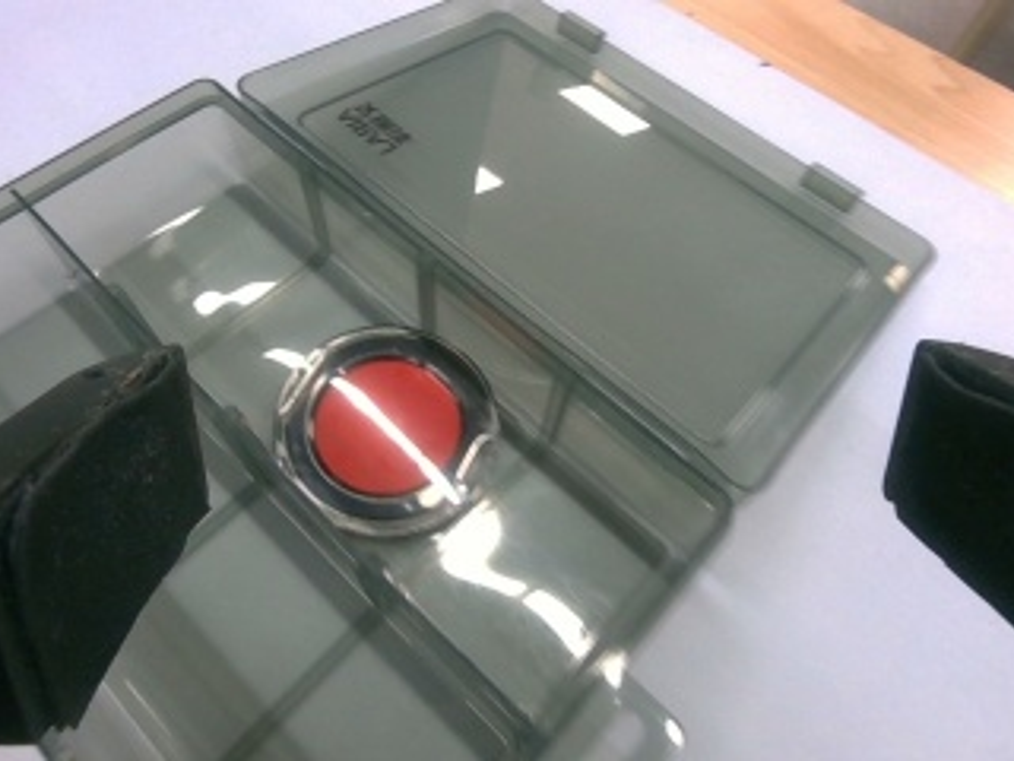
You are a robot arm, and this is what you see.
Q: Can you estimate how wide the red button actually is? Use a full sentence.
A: The physical width of the red button comes out to 0.040 metres.
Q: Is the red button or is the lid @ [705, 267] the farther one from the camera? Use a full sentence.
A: In terms of distance to the camera, between the red button and the lid @ [705, 267] the larger belongs to the lid.
